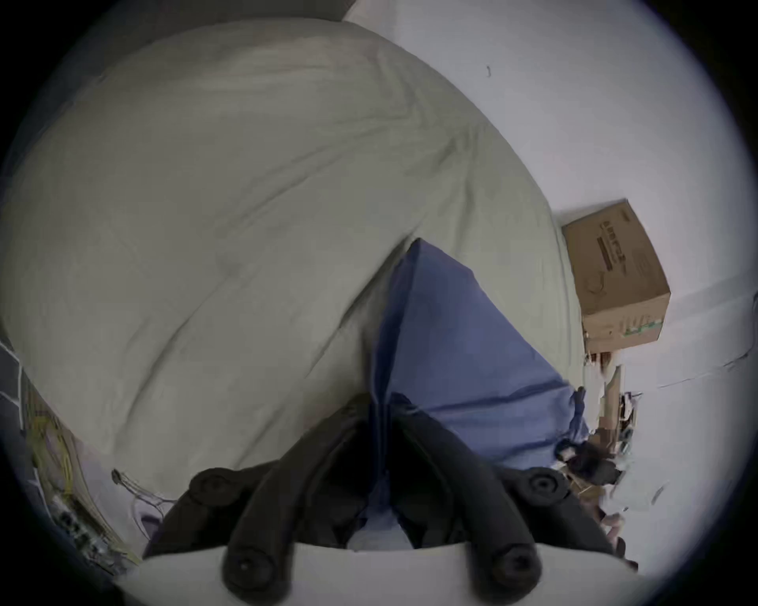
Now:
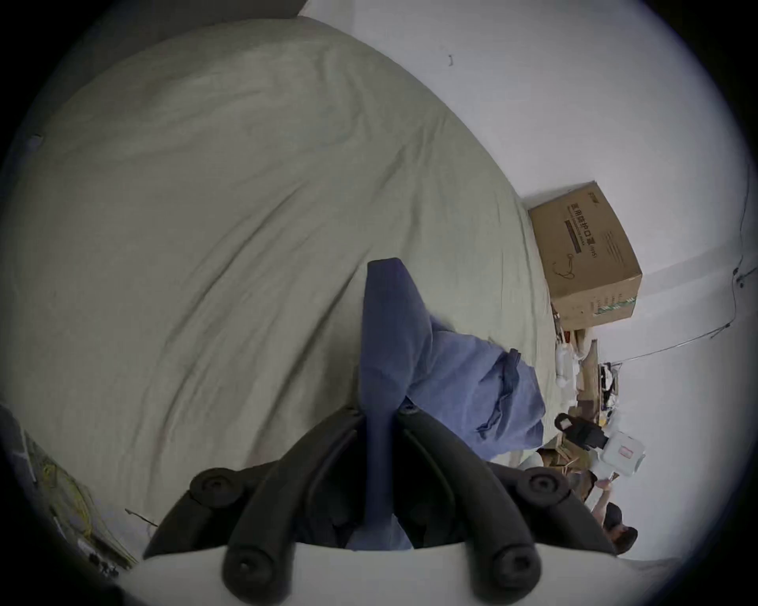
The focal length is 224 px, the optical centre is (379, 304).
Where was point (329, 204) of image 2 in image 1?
[392, 165]
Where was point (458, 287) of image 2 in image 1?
[508, 275]
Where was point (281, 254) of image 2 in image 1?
[346, 193]
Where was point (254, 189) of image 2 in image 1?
[322, 134]
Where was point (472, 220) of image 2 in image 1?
[516, 218]
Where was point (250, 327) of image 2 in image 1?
[304, 254]
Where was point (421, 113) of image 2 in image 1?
[465, 115]
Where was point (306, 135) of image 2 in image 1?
[368, 106]
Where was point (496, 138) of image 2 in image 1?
[533, 150]
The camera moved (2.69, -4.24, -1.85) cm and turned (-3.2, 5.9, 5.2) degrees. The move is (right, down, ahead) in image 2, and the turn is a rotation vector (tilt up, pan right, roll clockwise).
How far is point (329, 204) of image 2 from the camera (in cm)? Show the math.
Match in image 1: (392, 165)
Lens distortion: too large to triangulate
Estimated depth ~ 18.1 cm
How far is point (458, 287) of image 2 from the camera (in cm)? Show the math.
Match in image 1: (508, 275)
Lens distortion: too large to triangulate
Estimated depth ~ 28.0 cm
